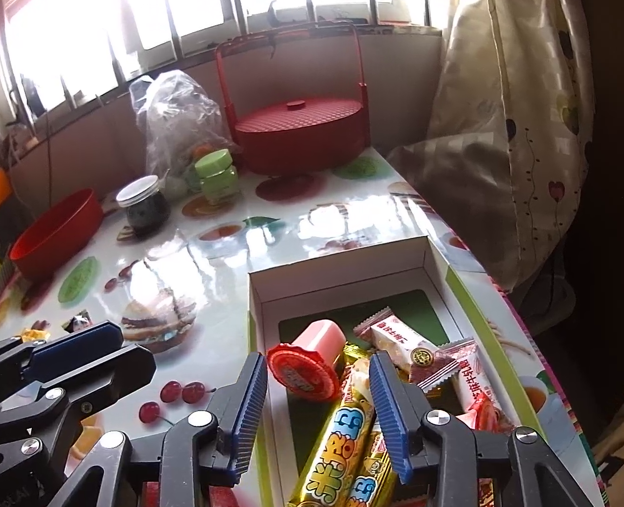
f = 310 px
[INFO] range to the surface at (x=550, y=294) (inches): 20.8
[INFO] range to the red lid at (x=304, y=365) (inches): 6.4
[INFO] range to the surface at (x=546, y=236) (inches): 17.7
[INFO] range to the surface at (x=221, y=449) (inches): 2.6
